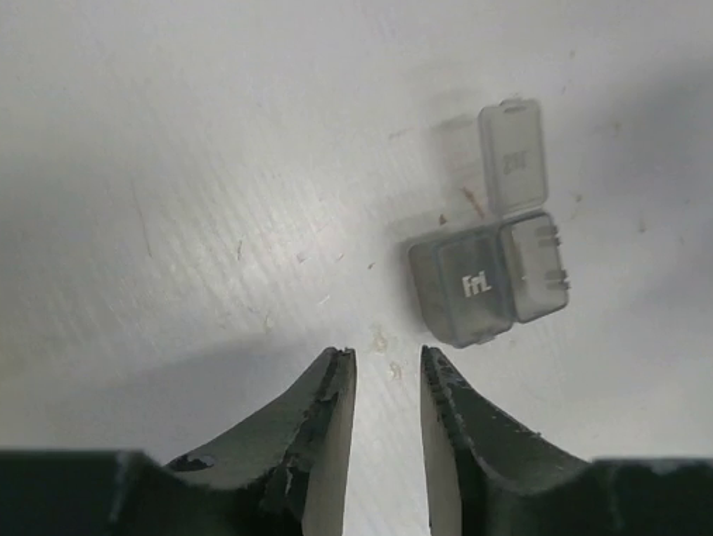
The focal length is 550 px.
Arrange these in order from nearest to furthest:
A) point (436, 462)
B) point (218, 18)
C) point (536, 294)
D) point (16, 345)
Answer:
1. point (436, 462)
2. point (16, 345)
3. point (218, 18)
4. point (536, 294)

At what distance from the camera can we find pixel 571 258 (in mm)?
240

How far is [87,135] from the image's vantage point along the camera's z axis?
0.168 metres

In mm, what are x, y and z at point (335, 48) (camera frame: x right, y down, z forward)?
(-7, -78, 200)

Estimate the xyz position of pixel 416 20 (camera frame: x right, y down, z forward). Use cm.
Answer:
(2.3, -9.4, 21.3)

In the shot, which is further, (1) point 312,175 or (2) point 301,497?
(1) point 312,175

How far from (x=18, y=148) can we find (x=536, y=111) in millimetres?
165

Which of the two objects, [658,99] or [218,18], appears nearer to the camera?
[218,18]

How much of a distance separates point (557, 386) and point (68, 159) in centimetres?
20.4

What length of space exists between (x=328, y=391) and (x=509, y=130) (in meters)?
0.126

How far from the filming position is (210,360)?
0.180 metres

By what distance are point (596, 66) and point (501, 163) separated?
0.319 ft

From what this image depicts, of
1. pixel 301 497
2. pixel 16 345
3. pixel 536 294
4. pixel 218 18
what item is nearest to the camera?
pixel 301 497

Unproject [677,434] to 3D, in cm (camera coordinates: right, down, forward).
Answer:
(16.2, 8.4, 26.6)

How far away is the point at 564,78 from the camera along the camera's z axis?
241 millimetres

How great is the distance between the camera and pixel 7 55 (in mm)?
162

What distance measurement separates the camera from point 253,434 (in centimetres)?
8.6

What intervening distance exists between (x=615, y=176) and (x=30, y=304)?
0.781 feet

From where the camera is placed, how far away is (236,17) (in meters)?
0.186

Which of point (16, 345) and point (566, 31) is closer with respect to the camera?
point (16, 345)

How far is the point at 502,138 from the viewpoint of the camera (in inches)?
7.56

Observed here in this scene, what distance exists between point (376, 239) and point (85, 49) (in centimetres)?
10.9

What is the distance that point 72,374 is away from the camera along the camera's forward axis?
16.5 centimetres
